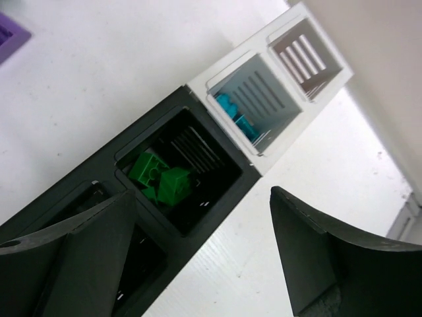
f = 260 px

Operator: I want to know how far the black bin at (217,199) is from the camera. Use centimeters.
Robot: 21.5
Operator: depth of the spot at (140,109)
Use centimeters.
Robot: 33.3
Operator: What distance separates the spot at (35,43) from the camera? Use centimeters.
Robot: 29.8
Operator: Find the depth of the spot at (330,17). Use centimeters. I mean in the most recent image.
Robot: 47.3
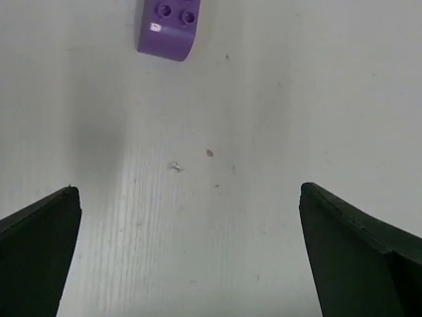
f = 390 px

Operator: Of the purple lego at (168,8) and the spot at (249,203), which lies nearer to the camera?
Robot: purple lego at (168,8)
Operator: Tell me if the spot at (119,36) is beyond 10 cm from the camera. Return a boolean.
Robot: True
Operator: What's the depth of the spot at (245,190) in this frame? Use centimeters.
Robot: 29.6
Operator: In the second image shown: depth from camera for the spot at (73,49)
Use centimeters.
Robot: 23.4
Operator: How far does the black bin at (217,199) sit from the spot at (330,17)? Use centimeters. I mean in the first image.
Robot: 44.4
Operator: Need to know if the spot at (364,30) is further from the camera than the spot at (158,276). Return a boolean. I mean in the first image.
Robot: True
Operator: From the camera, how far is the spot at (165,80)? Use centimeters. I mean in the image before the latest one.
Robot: 35.4
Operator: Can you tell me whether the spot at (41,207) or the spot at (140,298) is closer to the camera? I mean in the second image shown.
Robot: spot at (41,207)
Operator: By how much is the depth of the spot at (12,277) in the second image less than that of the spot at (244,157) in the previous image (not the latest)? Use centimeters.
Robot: 13.4
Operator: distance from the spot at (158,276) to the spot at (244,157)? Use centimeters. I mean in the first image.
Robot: 11.7
